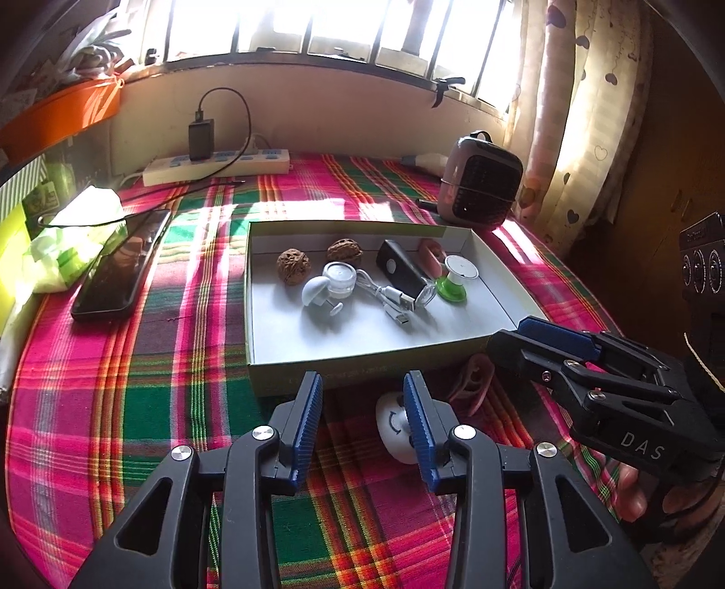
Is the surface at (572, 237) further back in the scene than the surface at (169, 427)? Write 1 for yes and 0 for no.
1
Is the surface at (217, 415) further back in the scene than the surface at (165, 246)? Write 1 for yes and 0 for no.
0
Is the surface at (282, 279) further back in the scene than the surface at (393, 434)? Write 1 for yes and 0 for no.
1
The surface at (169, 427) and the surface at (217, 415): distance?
Estimated: 1.3 in.
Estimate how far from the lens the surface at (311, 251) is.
It's about 10.2 in away.
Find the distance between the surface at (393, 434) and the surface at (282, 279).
That's roughly 5.6 in.
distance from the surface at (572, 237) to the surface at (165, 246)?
I get 43.7 in.
